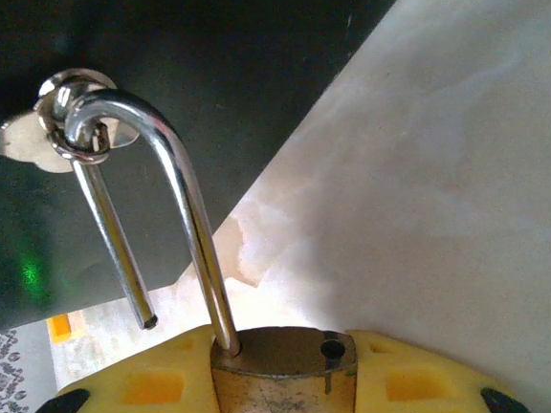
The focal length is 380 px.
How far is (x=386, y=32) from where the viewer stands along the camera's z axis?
8.1 centimetres

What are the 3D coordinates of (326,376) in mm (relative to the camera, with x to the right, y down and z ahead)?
(9, 31, 69)

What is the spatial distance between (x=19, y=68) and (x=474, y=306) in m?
0.094

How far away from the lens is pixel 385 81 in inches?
3.25

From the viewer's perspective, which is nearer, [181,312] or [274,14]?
[274,14]

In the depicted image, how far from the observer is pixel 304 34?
0.252ft

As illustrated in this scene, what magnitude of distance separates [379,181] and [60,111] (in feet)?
0.217

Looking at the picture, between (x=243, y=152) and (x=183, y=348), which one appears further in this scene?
(x=243, y=152)

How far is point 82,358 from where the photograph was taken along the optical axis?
0.374 metres

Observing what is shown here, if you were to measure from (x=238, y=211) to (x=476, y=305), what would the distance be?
80 millimetres

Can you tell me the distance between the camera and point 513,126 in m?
0.065

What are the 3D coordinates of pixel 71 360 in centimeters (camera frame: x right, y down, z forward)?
(-23.6, 17.9, 42.9)

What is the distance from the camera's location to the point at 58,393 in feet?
0.211

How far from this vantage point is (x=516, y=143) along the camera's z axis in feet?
0.213

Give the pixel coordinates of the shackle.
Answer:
[172,185]

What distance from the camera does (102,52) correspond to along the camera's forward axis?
66 millimetres

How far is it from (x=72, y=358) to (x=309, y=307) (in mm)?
420

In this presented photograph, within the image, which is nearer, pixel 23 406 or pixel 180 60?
pixel 180 60
